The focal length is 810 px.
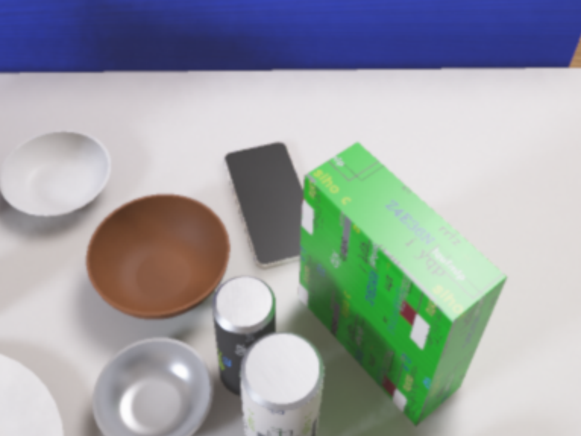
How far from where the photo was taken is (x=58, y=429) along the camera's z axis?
733 millimetres

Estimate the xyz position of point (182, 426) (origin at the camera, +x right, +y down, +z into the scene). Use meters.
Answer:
(-0.095, 0.183, 0.750)

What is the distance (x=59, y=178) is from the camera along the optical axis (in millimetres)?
909

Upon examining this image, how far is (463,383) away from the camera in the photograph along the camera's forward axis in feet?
2.571

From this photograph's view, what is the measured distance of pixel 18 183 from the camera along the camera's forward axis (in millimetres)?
896

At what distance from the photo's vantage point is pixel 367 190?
65.9 cm

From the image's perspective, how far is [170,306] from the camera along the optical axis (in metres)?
0.820

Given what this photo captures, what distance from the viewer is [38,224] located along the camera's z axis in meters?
0.879

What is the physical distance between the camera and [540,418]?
0.765 metres

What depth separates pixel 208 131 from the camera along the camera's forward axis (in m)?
0.957
